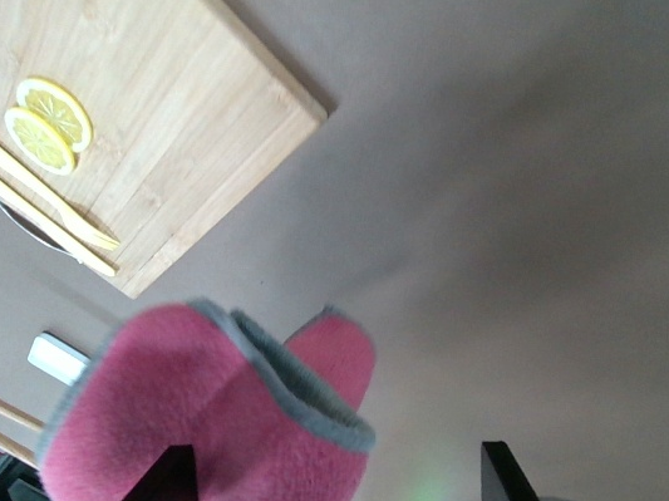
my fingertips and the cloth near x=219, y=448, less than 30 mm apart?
No.
